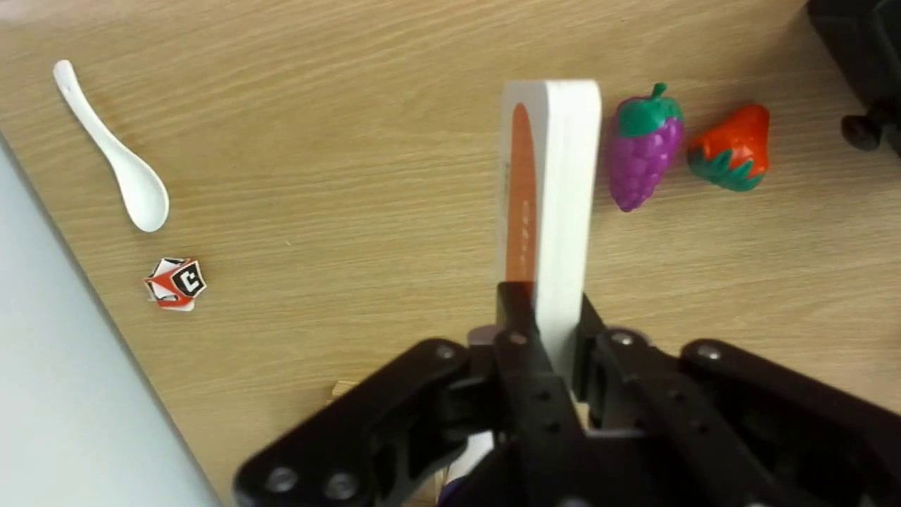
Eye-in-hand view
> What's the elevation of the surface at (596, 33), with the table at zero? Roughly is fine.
approximately 0 centimeters
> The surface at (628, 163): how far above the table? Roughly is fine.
approximately 4 centimeters
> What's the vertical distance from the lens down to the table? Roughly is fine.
approximately 36 centimeters
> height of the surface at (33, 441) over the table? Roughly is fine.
approximately 10 centimeters
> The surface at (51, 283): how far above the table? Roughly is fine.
approximately 2 centimeters
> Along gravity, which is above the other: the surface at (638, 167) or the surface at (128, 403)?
the surface at (638, 167)
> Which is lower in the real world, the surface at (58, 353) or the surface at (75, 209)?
the surface at (75, 209)
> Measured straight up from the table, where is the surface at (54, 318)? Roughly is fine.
approximately 3 centimeters
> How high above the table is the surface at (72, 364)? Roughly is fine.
approximately 4 centimeters
